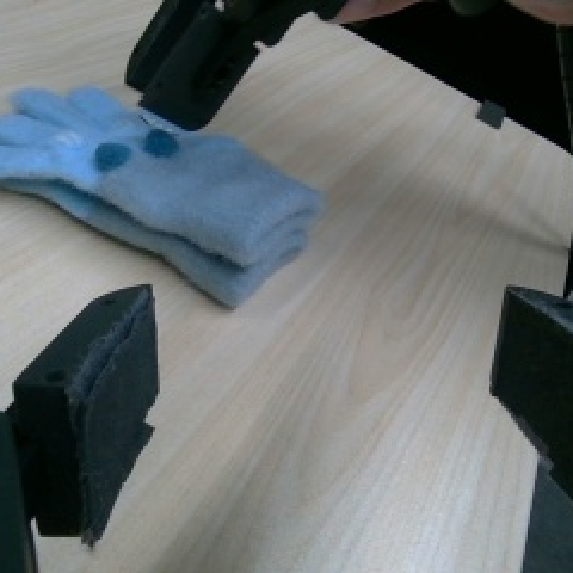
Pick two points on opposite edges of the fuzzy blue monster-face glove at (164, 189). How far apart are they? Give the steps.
Real span ≈ 12.7 cm
Opposite edges: (12, 113), (294, 254)
Apparent span = √((294 − 12)² + (254 − 113)²) = 315 px
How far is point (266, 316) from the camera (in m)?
0.196
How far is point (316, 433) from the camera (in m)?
0.168
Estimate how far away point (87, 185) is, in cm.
18.3
